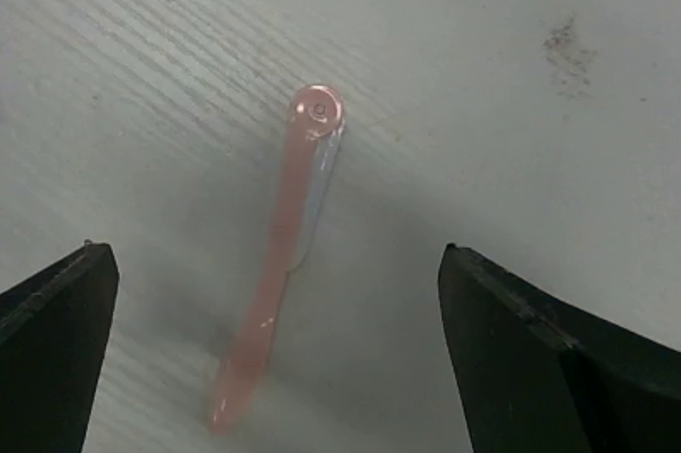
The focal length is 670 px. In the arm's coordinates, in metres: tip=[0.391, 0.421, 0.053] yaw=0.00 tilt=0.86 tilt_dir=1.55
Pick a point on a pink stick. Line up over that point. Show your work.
Pink stick: at (284, 255)
Spot straight below the gripper: (273, 241)
Gap right in the picture ~ 0.003 m
Gap up in the picture ~ -0.004 m
Picture right, in the arm's axes = (cos(yaw), sin(yaw)) = (cos(0.00), sin(0.00)) = (1.000, 0.000)
Picture up, in the arm's axes = (-sin(yaw), cos(yaw)) = (0.000, 1.000)
Move = gap right * picture right + gap up * picture up = 0.003 * (1.000, 0.000) + (-0.004) * (0.000, 1.000) = (0.003, -0.004) m
Goal = tip + move = (0.391, 0.421) + (0.003, -0.004) = (0.394, 0.417) m
Distance to move = sqrt(0.003**2 + (-0.004)**2) = 0.005 m
Lined up to begin with (within 0.02 m)? 0.005 < 0.02, so yes
